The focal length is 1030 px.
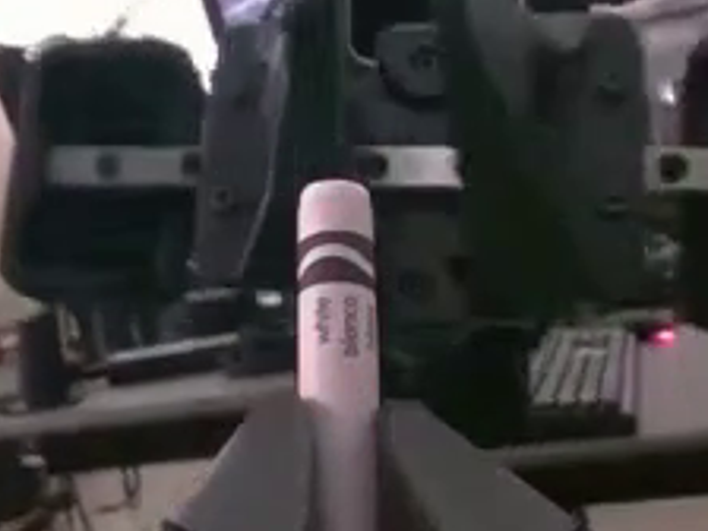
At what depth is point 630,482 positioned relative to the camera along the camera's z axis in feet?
2.917

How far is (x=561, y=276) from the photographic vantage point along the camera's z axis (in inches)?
7.48

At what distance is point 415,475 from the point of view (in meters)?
0.086

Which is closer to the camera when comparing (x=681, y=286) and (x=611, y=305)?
(x=611, y=305)

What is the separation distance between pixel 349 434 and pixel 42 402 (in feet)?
3.506

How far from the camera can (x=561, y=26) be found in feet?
0.677

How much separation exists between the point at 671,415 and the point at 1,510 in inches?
153.40

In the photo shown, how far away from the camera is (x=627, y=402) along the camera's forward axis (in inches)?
37.77

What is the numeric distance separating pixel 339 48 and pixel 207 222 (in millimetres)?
66

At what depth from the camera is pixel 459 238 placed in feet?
0.732

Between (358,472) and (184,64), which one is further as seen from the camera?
(184,64)

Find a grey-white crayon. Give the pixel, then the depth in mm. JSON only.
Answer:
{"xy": [336, 374], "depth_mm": 107}

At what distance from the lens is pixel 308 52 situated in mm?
154

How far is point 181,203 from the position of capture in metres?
0.229

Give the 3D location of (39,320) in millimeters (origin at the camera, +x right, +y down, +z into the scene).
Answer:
(-347, 60, 1096)

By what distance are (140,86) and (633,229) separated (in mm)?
114

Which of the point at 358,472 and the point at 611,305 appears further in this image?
the point at 611,305

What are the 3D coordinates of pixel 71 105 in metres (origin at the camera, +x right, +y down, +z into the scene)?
(-0.067, -0.038, 0.237)
